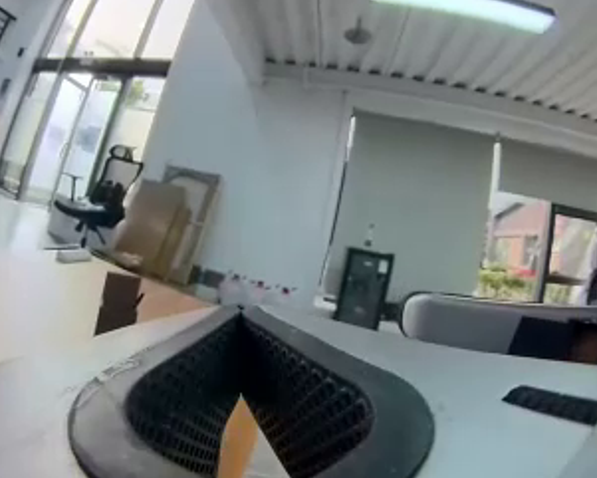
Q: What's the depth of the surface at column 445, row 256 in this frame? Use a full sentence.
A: The surface at column 445, row 256 lies at roughly 3.21 meters from the camera.
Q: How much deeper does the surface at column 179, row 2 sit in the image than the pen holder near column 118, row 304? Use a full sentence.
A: In this image, the surface at column 179, row 2 is behind the pen holder near column 118, row 304 by roughly 2.81 meters.
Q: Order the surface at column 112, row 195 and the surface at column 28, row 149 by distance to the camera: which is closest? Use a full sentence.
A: Out of the surface at column 112, row 195 and the surface at column 28, row 149, closest to the camera is the surface at column 112, row 195.
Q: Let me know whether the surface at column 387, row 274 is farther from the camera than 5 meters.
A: No.
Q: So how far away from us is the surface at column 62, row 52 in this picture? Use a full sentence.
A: Seen from the camera, the surface at column 62, row 52 lies at a depth of 3.50 meters.
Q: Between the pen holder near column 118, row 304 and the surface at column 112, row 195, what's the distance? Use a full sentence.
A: The direct distance between the pen holder near column 118, row 304 and the surface at column 112, row 195 works out to 2.24 meters.
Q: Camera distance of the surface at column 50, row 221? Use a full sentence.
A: Seen from the camera, the surface at column 50, row 221 lies at a depth of 2.70 meters.
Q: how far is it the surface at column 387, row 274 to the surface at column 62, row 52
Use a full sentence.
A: The estimated distance from the surface at column 62, row 52 to the surface at column 387, row 274 is 5.99 meters.
